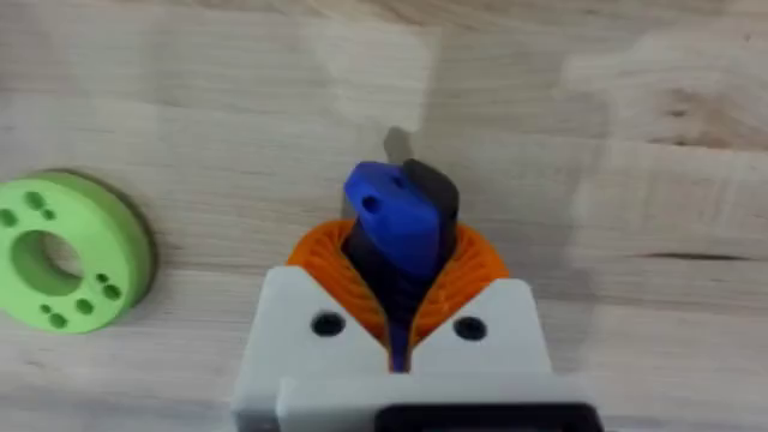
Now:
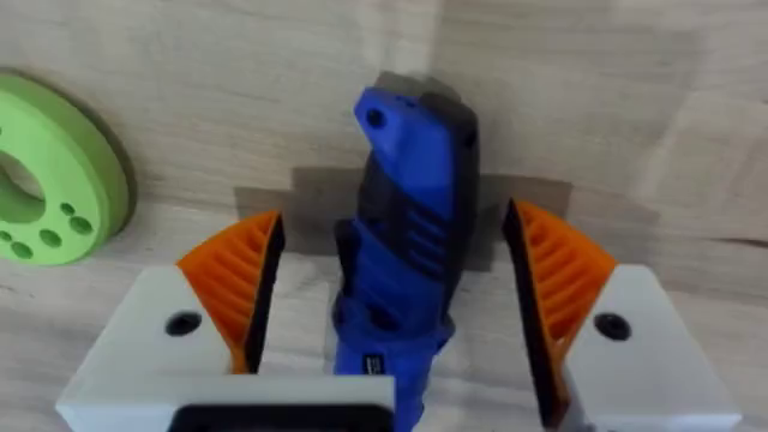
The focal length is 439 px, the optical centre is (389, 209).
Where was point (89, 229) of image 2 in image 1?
[118, 295]
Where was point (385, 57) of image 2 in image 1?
[356, 134]
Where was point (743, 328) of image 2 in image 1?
[688, 333]
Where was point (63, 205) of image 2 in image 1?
[98, 276]
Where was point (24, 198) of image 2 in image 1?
[62, 276]
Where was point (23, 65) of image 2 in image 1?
[72, 165]
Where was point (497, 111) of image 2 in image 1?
[447, 167]
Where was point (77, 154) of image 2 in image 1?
[114, 230]
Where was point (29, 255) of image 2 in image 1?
[63, 324]
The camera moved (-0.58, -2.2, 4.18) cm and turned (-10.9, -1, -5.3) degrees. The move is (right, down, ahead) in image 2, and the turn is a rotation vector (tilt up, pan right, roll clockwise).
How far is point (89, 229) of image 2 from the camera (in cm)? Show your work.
Match in image 1: (118, 295)
Lens distortion: small
Without the rotation = (118, 295) rotated by (10.9, 1, 5.3) degrees = (129, 186)
Disparity in y = 186 − 229 = -43 px
Pixels from centre = 186 − 209 = -23 px
Depth = (focal length × move down − pixels from centre × move ahead) ÷ disparity = (439 × (-2.2) − (-23) × 4.18) ÷ (-43) = (-965.8 − (-96.14)) ÷ (-43) = -869.66 ÷ (-43) = 20.2 cm
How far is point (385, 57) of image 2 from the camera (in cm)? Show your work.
Match in image 1: (356, 134)
Lens distortion: small
Without the rotation = (356, 134) rotated by (10.9, 1, 5.3) degrees = (374, 42)
Disparity in y = 42 − 57 = -15 px
Pixels from centre = 42 − 209 = -167 px
Depth = (focal length × move down − pixels from centre × move ahead) ÷ disparity = (439 × (-2.2) − (-167) × 4.18) ÷ (-15) = (-965.8 − (-698.06)) ÷ (-15) = -267.74 ÷ (-15) = 17.8 cm
